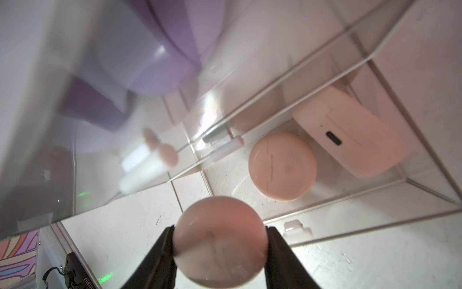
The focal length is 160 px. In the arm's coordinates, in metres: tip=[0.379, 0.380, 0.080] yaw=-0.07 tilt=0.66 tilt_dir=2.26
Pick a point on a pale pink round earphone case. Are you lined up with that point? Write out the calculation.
Pale pink round earphone case: pixel (220, 245)
Spot straight below the gripper: (225, 236)
Gap right in the picture ≈ 0.007 m (as if seen from straight overhead; perspective puts the point's pixel left of the landing spot)
Gap up in the picture ≈ 0.006 m (as if seen from straight overhead; perspective puts the point's pixel below the landing spot)
Picture right, in the arm's axes = (cos(yaw), sin(yaw)) = (cos(-0.07), sin(-0.07)) = (0.998, -0.070)
Picture up, in the arm's axes = (-sin(yaw), cos(yaw)) = (0.070, 0.998)
Move = gap right × picture right + gap up × picture up = 0.007 × (0.998, -0.070) + 0.006 × (0.070, 0.998) = (0.007, 0.005) m
Target = tip + move = (0.379, 0.380) + (0.007, 0.005) = (0.386, 0.385) m
Distance to move = √(0.007² + 0.005²) = 0.009 m
Lined up (within 0.02 m)? 0.009 < 0.02, so yes
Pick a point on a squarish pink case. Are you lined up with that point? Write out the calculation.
Squarish pink case: pixel (349, 135)
Spot straight below the gripper: (225, 236)
Gap right in the picture ≈ 0.061 m
Gap up in the picture ≈ 0.055 m
Picture right, in the arm's axes = (cos(yaw), sin(yaw)) = (cos(-0.07), sin(-0.07)) = (0.998, -0.070)
Picture up, in the arm's axes = (-sin(yaw), cos(yaw)) = (0.070, 0.998)
Move = gap right × picture right + gap up × picture up = 0.061 × (0.998, -0.070) + 0.055 × (0.070, 0.998) = (0.065, 0.051) m
Target = tip + move = (0.379, 0.380) + (0.065, 0.051) = (0.444, 0.431) m
Distance to move = √(0.065² + 0.051²) = 0.083 m
Lined up (within 0.02 m)? 0.083 ≥ 0.02, so no
